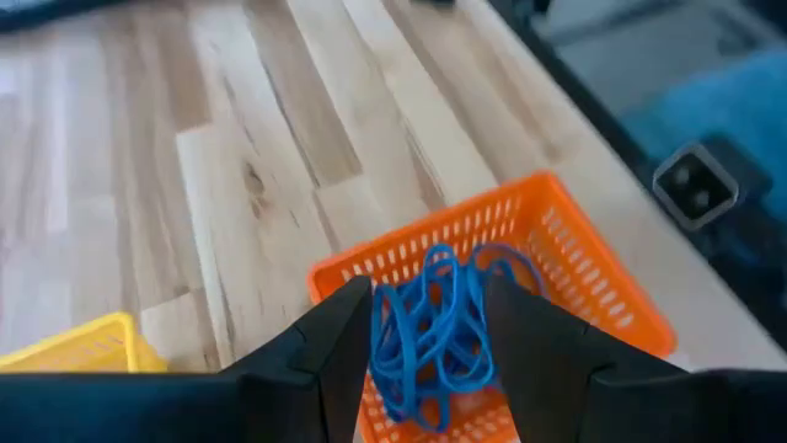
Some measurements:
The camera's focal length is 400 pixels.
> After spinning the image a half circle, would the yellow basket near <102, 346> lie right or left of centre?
right
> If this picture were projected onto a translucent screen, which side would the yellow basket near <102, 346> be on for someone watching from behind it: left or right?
right
